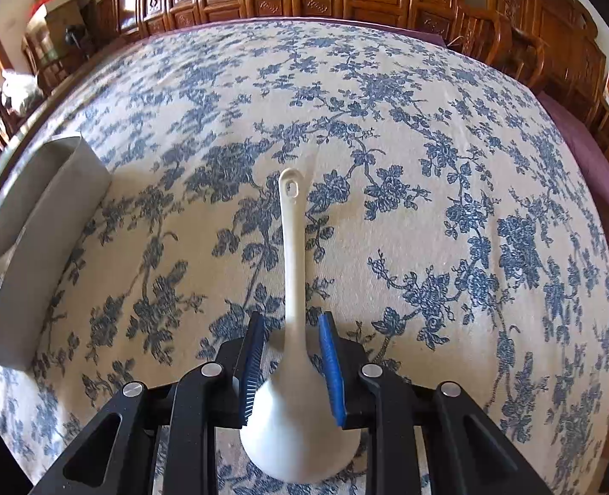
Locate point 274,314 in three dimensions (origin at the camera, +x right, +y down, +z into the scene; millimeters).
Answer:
(-16, 34, 132)

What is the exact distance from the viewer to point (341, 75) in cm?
25.2

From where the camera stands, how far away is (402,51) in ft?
1.017

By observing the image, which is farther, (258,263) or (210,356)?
(258,263)

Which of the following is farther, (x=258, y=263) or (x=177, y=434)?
(x=258, y=263)

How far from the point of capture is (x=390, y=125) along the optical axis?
8.03 inches

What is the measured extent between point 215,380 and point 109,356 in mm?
108

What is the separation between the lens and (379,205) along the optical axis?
0.535 feet

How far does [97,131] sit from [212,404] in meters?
0.360

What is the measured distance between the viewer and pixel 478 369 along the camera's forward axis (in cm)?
11.2

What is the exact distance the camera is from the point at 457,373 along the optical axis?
11.3 cm

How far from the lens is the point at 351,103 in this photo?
21.9cm

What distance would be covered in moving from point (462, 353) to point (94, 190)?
289mm

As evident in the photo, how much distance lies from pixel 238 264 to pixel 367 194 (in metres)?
0.094

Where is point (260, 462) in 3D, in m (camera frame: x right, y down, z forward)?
(-0.019, 0.097, 0.088)

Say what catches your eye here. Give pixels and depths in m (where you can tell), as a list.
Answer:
- grey tray (38, 233)
- white ceramic spoon (295, 246): 0.144 m
- blue-flowered cloth (442, 182): 0.173 m

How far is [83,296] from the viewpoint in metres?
0.135
